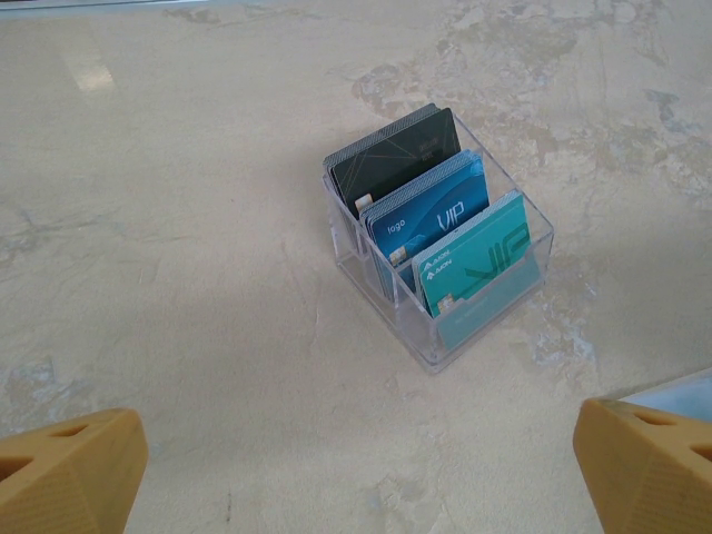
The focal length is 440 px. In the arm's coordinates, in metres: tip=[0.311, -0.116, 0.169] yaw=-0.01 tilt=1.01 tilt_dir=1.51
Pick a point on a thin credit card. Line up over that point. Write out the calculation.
Thin credit card: pixel (478, 250)
Going straight down, the gripper lands at: (330, 486)
Offset right in the image ~ 0.081 m
Offset up in the image ~ 0.120 m
Image right, in the arm's axes = (cos(yaw), sin(yaw)) = (cos(-0.01), sin(-0.01)) = (1.000, -0.010)
Image up, in the arm's axes = (-sin(yaw), cos(yaw)) = (0.010, 1.000)
Move = offset right * image right + offset up * image up = 0.081 * (1.000, -0.010) + 0.120 * (0.010, 1.000) = (0.082, 0.119) m
Target = tip + move = (0.311, -0.116) + (0.082, 0.119) = (0.393, 0.003) m
Distance to move = sqrt(0.082**2 + 0.119**2) = 0.145 m
Lined up before the move (within 0.02 m)? 0.145 >= 0.02, so no
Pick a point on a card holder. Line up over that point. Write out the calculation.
Card holder: pixel (438, 339)
Going straight down, the gripper lands at: (330, 486)
Offset right in the image ~ 0.057 m
Offset up in the image ~ 0.073 m
Image right, in the arm's axes = (cos(yaw), sin(yaw)) = (cos(-0.01), sin(-0.01)) = (1.000, -0.010)
Image up, in the arm's axes = (-sin(yaw), cos(yaw)) = (0.010, 1.000)
Move = offset right * image right + offset up * image up = 0.057 * (1.000, -0.010) + 0.073 * (0.010, 1.000) = (0.058, 0.072) m
Target = tip + move = (0.311, -0.116) + (0.058, 0.072) = (0.369, -0.044) m
Distance to move = sqrt(0.058**2 + 0.072**2) = 0.092 m
Lined up before the move (within 0.02 m)? 0.092 >= 0.02, so no
